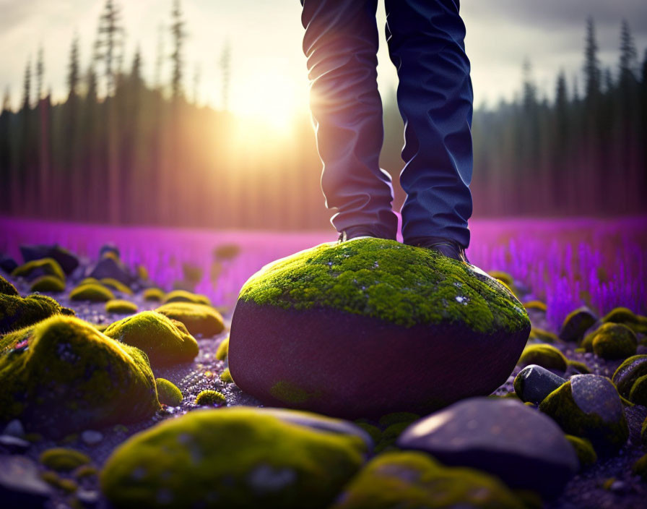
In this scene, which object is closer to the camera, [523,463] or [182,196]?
[523,463]

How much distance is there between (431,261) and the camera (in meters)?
2.19

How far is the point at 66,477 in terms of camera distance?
4.33 ft

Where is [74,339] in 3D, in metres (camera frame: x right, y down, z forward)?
(-0.95, 0.33, 1.62)

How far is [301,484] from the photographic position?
102 centimetres

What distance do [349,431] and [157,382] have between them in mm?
1293

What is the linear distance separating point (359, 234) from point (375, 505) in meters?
1.67

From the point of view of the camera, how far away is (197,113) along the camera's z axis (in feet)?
55.2

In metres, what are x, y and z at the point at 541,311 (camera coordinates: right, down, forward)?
(2.41, 0.63, 4.69)

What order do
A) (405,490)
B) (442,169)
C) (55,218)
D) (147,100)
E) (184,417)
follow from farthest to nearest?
(147,100) > (55,218) > (442,169) > (184,417) > (405,490)

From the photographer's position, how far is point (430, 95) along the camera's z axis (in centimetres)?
233

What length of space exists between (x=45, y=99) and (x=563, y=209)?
18.0 m

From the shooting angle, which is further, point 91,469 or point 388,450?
point 388,450

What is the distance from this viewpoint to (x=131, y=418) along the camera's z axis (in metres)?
1.74

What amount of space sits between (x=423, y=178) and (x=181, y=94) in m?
17.3

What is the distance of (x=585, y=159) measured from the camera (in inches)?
372

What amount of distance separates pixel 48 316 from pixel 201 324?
119 cm

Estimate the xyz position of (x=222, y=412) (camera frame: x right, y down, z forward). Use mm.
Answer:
(-294, 460, 1235)

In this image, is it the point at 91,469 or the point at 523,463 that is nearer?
the point at 523,463

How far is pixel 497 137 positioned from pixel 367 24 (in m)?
12.4

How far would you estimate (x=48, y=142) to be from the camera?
15.2 meters

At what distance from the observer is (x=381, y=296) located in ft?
6.26

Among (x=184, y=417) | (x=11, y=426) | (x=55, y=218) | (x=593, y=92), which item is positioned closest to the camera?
(x=184, y=417)
